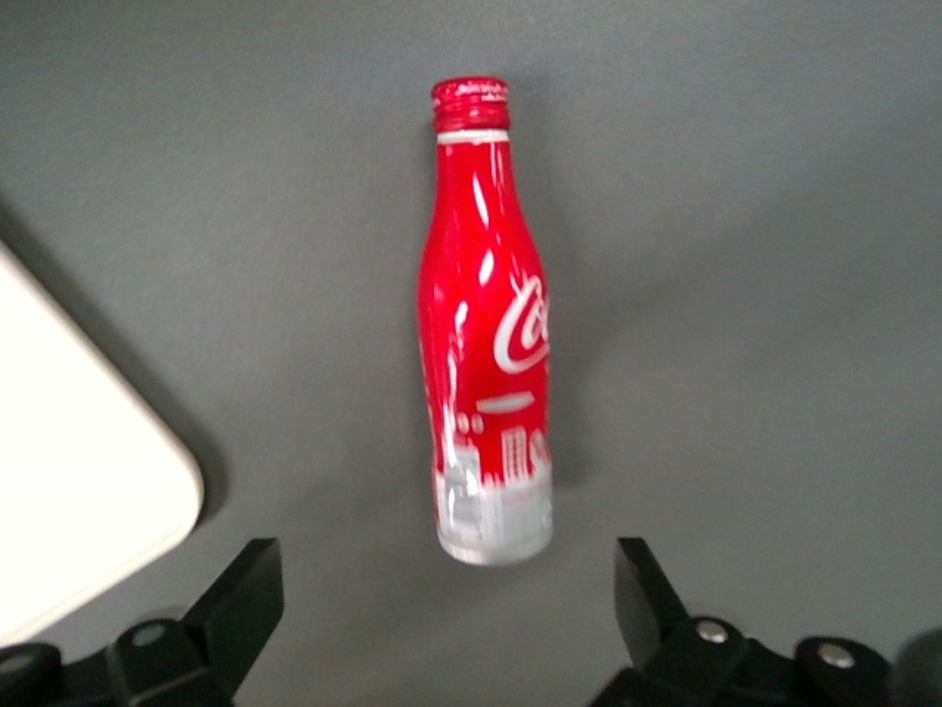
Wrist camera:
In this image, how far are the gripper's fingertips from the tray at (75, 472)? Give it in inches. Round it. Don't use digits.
eight inches

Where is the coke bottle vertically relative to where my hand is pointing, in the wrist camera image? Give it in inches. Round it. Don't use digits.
up by two inches

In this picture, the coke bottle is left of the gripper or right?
right

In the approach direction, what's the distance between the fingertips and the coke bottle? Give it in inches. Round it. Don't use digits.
two inches

